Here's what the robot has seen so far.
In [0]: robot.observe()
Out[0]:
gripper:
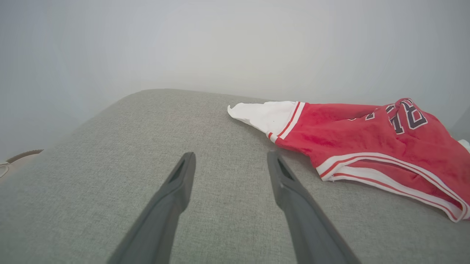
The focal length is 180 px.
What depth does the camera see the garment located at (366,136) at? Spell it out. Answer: twenty-five centimetres
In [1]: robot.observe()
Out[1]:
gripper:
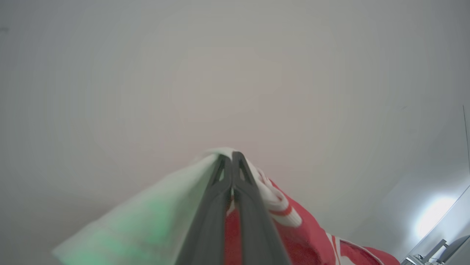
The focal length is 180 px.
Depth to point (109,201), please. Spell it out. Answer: twenty-one centimetres
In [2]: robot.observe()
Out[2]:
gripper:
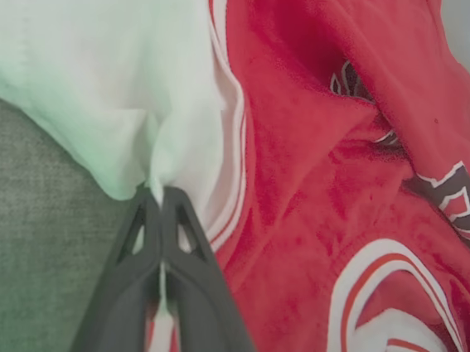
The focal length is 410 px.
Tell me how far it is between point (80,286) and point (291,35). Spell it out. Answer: fourteen centimetres
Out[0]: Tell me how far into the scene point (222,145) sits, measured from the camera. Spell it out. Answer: twenty-seven centimetres
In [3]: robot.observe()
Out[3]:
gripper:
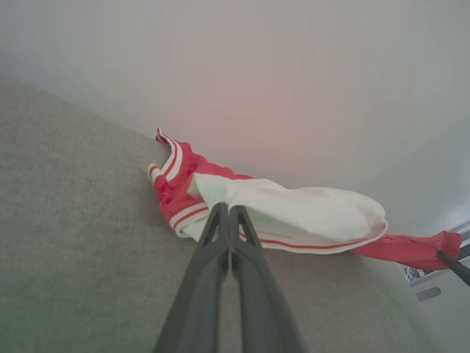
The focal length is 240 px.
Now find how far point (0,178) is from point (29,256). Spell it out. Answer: six centimetres
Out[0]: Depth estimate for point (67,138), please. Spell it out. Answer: twenty-nine centimetres
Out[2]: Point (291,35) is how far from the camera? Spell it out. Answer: eighteen centimetres
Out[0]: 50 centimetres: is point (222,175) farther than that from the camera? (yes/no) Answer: no
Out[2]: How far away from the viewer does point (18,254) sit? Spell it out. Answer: ten centimetres
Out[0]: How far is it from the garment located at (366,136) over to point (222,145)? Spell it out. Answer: twenty-one centimetres
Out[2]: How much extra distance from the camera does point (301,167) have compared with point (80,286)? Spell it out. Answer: five centimetres
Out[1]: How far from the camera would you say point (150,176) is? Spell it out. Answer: twenty-two centimetres
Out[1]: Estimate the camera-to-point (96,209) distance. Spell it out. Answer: twenty-one centimetres
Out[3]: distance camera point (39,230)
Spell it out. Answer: fifteen centimetres
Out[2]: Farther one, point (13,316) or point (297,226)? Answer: point (297,226)
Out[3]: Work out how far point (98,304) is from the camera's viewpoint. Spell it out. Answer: fourteen centimetres
